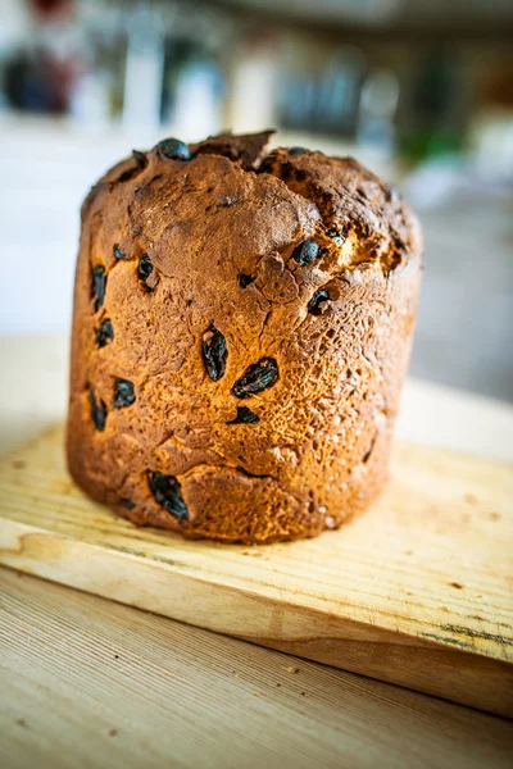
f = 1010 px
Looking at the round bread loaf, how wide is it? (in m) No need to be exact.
0.11 m
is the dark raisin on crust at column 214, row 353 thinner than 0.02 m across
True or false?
True
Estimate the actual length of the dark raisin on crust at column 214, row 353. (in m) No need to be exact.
0.02 m
